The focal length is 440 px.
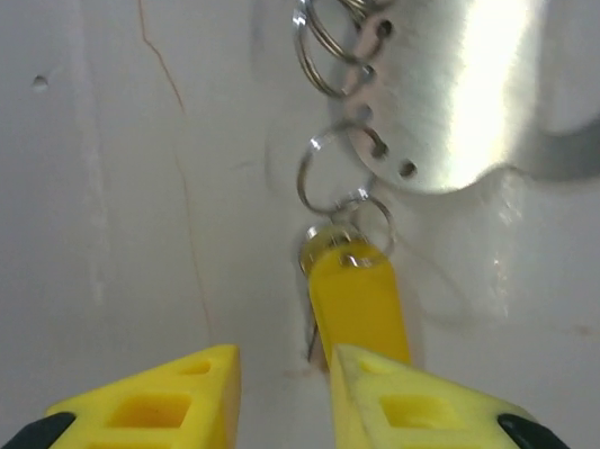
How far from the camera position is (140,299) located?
0.112 m

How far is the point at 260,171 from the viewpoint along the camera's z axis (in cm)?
10.5

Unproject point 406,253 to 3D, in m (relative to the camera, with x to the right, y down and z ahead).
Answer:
(0.027, 0.007, 0.114)

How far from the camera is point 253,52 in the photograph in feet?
0.319

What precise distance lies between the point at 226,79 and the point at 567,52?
0.079 metres

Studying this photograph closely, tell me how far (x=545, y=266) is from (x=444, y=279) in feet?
0.088

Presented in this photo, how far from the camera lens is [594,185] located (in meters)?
0.113

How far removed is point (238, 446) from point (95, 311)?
5.6 cm

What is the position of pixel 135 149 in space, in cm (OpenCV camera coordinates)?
(-3.8, -1.8, 10.1)

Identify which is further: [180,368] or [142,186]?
[142,186]

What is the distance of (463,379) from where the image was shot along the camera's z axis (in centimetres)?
12.6

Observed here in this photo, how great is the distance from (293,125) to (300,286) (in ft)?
0.133

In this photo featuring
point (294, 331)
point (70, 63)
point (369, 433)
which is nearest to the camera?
point (369, 433)

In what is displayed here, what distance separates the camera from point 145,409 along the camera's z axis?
7.3 centimetres

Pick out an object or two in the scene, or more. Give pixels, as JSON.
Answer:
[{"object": "keyring", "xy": [359, 296]}]

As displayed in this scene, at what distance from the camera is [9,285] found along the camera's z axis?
108 mm

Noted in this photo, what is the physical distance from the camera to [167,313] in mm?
113

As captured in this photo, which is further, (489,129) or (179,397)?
(489,129)
